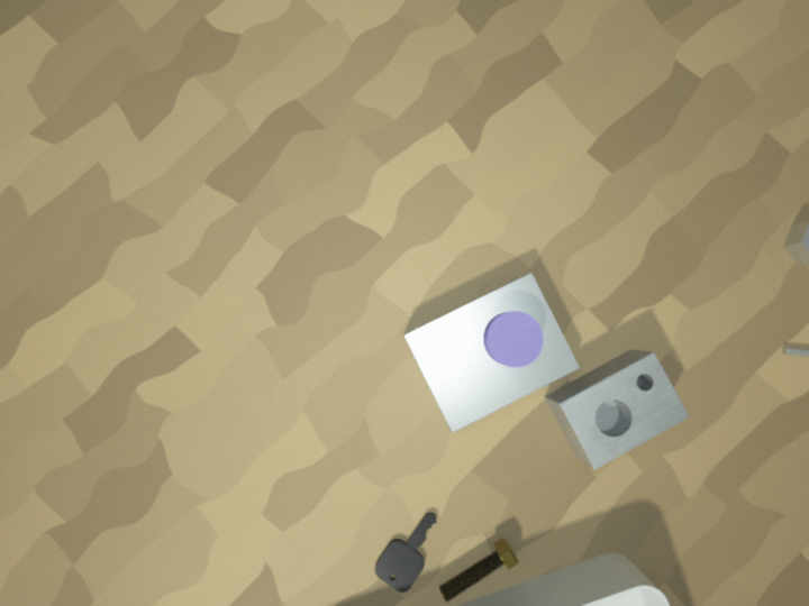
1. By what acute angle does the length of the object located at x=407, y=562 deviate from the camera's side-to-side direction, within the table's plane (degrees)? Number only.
55
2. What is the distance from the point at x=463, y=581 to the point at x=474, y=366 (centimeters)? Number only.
13
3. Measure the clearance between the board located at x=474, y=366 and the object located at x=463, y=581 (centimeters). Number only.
7
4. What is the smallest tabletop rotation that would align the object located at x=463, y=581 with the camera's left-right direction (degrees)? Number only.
31
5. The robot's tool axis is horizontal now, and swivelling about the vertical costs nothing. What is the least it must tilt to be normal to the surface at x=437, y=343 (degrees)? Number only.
90
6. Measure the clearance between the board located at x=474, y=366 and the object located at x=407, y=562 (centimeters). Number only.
5
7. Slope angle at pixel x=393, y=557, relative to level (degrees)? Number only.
0
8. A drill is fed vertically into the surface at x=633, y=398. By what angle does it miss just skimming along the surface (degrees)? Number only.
90
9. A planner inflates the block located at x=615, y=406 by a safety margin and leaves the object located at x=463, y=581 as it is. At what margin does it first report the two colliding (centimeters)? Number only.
7
